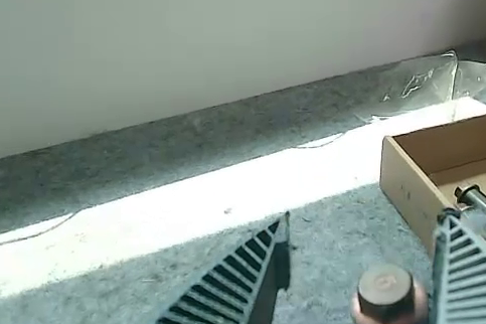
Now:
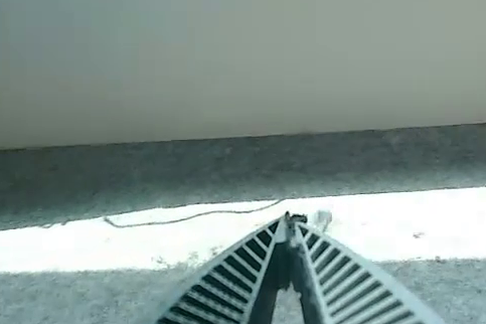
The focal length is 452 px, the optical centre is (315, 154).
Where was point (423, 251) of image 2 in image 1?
[233, 224]
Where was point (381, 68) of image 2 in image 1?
[166, 50]
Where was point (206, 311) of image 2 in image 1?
on the gripper
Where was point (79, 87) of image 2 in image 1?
out of view
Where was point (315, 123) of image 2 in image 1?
[107, 120]
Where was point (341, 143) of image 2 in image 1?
[141, 136]
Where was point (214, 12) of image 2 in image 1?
out of view
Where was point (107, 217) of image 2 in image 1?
out of view
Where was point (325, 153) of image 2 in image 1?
[123, 150]
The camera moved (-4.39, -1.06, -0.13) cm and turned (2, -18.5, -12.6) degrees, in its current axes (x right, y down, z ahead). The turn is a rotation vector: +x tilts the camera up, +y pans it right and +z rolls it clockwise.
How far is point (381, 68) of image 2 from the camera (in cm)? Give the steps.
Match in image 1: (166, 50)
Lens distortion: small
Without the rotation = (166, 50) rotated by (-2, 18.5, 12.6) degrees = (339, 58)
Disparity in x = 339 - 381 = -42 px
Pixels from centre = 339 - 315 = 24 px
Depth = (focal length * move right - pixels from centre * move ahead) / disparity = (452 * (-4.39) - 24 * (-0.13)) / (-42) = (-1984.28 - (-3.12)) / (-42) = -1981.16 / (-42) = 47.2 cm
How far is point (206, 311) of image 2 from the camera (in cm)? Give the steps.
Match in image 1: it moves with the camera, so can't triangulate
Estimated depth: about 9.4 cm
